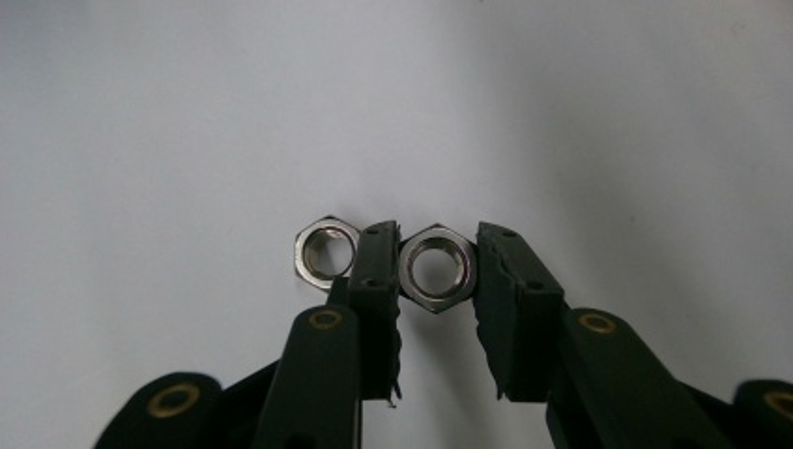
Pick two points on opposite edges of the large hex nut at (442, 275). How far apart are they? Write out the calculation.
Actual size ~ 2.0 cm
Edges: (421, 233), (456, 303)
Size in pixels = sqrt((456 - 421)**2 + (303 - 233)**2) = 78 px
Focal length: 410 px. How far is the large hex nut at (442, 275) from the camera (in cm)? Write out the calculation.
Depth = focal length * actual size / size in pixels = 410 * 2.0 / 78 = 10.5 cm
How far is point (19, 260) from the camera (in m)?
0.138
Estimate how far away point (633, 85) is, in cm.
13.6
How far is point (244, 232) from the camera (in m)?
0.134
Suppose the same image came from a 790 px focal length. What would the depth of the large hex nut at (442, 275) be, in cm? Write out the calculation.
Depth = focal length * actual size / size in pixels = 790 * 2.0 / 78 = 20.3 cm
